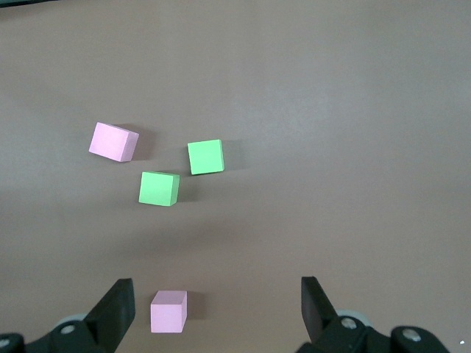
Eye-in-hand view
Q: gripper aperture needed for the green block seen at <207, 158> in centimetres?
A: ~6.1 centimetres
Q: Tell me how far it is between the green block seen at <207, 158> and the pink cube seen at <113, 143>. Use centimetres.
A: ~17.8 centimetres
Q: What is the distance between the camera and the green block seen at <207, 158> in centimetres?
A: ~53.2 centimetres
